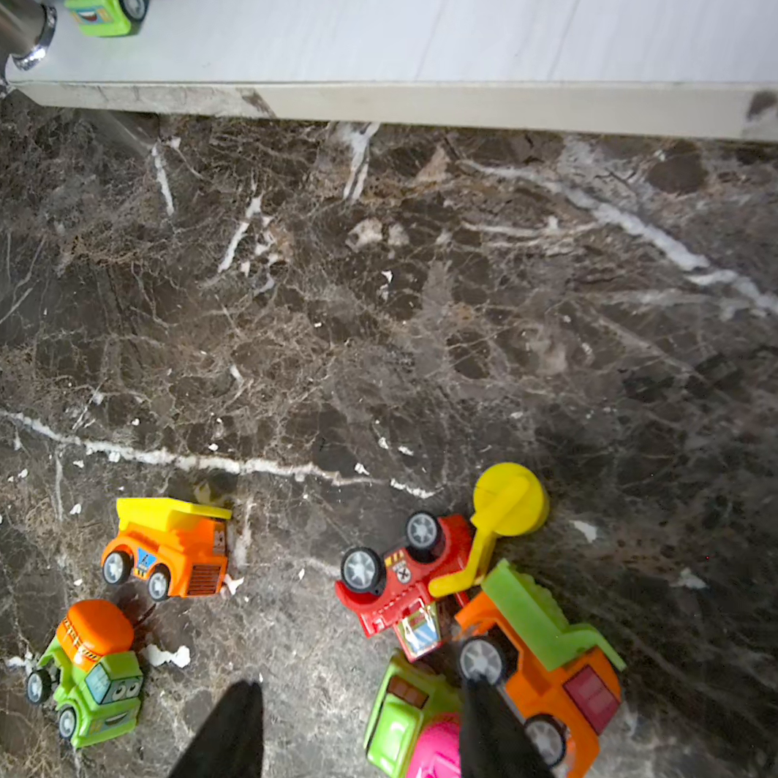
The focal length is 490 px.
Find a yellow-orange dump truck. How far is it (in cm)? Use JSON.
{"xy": [170, 550], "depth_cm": 19.4}
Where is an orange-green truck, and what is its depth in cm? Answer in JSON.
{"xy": [547, 652], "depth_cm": 13.1}
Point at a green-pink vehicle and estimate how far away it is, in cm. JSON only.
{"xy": [406, 727], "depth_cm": 13.9}
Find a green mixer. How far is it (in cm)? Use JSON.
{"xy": [95, 678], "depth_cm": 20.4}
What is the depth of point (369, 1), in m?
0.144
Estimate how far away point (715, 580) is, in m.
0.138
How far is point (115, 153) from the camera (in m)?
0.303
